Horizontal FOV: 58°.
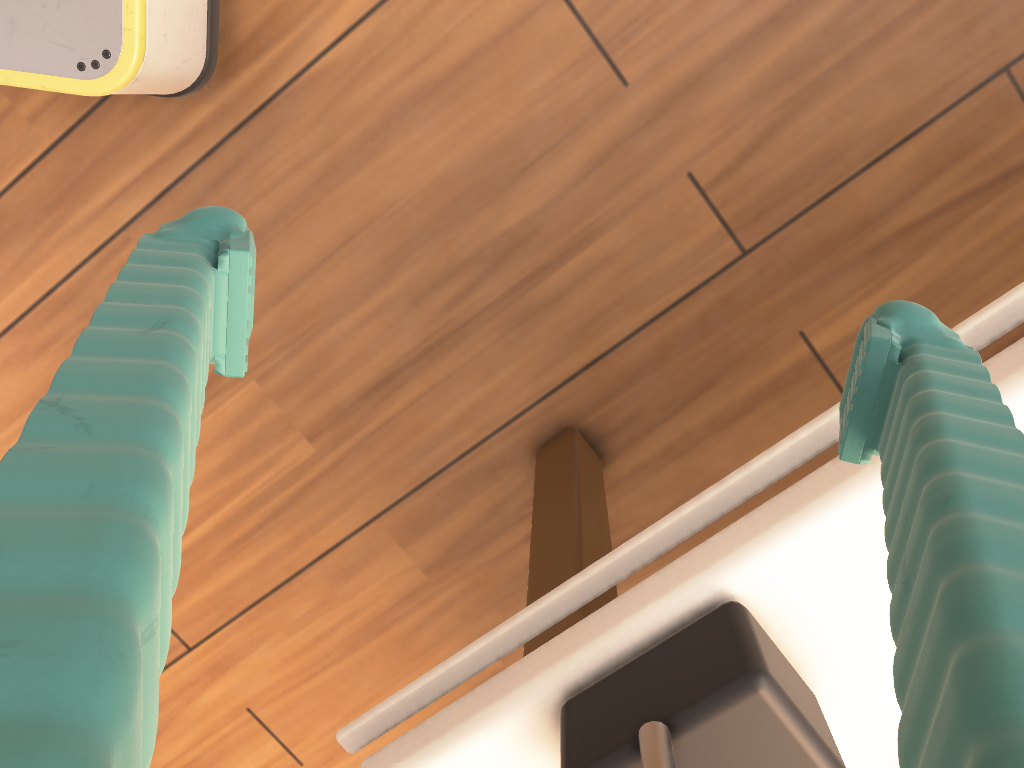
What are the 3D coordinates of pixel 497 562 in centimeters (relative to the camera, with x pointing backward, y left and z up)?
(-133.6, 2.1, -25.9)

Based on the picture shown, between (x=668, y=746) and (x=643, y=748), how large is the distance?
0.48 inches

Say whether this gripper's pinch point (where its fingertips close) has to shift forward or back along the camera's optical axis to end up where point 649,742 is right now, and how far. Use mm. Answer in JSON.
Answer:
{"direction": "forward", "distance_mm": 148}

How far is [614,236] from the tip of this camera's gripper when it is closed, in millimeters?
910

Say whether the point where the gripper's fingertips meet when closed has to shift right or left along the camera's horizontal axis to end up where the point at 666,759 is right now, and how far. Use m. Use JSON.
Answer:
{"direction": "right", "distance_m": 0.061}

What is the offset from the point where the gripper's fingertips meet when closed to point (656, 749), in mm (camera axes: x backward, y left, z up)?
(-142, -57, -196)

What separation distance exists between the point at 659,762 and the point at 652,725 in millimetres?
27

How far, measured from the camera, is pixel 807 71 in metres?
1.117

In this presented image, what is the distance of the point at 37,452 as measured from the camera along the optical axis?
12.3 cm

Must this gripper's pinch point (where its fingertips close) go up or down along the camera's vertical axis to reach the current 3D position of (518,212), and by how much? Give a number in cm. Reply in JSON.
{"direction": "up", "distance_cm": 20.1}

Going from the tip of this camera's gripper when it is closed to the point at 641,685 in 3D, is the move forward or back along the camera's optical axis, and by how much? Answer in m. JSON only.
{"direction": "forward", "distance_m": 0.208}

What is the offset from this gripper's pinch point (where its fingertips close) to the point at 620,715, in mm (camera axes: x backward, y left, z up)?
(-198, -46, -199)

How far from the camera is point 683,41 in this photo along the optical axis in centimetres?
111.4

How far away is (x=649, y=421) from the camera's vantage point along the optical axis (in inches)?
49.62

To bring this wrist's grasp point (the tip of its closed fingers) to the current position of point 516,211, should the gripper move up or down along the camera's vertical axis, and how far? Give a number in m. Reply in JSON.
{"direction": "up", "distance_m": 0.202}

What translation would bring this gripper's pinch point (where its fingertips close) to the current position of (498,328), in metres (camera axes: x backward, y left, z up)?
(-0.930, 0.031, 0.055)

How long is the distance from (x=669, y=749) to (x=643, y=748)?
0.013m

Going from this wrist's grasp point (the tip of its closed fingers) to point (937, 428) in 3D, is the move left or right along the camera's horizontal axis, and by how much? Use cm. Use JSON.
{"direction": "right", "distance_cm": 7.5}

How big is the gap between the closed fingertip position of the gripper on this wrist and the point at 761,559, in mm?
283

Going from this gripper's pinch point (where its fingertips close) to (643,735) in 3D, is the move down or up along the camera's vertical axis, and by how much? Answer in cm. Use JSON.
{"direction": "down", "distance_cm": 19.4}
